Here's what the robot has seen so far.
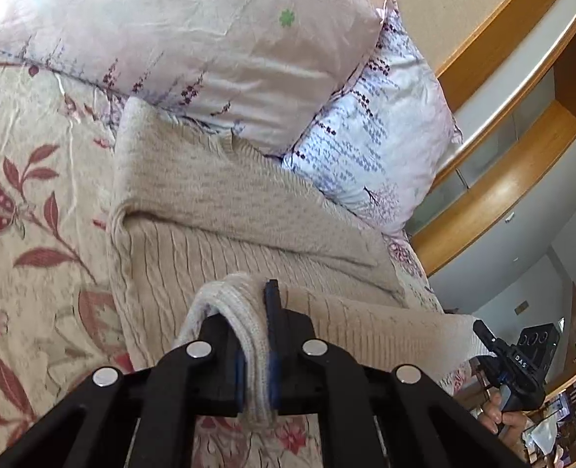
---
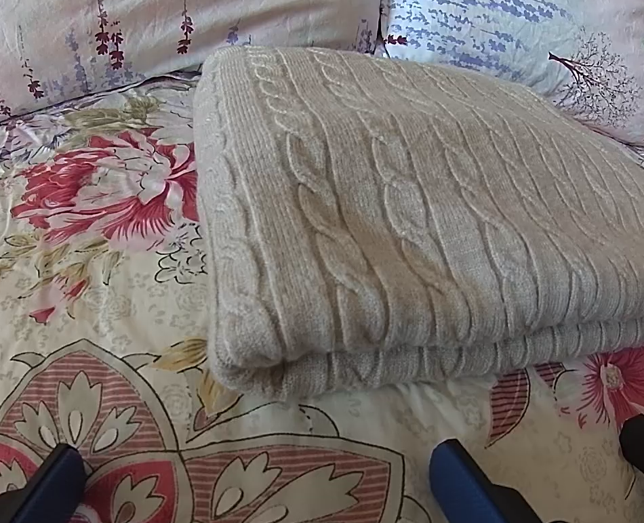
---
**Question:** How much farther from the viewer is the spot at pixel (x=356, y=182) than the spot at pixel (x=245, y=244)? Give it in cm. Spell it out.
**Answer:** Two centimetres.

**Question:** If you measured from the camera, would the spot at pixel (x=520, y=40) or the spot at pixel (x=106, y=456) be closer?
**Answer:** The spot at pixel (x=106, y=456).

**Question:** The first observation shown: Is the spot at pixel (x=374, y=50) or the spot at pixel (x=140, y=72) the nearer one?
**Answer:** The spot at pixel (x=140, y=72).

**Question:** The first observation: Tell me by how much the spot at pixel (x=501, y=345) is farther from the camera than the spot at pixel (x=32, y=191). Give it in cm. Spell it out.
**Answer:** Sixteen centimetres.

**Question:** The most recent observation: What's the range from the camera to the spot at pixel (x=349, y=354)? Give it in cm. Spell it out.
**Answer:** Eleven centimetres.

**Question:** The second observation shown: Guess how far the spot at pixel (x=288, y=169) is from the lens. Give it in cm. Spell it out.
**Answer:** Thirteen centimetres.

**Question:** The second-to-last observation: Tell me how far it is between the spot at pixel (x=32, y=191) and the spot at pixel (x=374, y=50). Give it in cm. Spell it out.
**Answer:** Fifty-seven centimetres.

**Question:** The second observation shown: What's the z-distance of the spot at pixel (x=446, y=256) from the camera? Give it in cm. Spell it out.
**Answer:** Twelve centimetres.

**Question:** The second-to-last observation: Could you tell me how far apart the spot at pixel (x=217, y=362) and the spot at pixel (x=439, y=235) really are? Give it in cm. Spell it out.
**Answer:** One hundred ninety-nine centimetres.

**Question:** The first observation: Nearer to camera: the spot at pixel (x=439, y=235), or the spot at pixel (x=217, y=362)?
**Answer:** The spot at pixel (x=217, y=362).

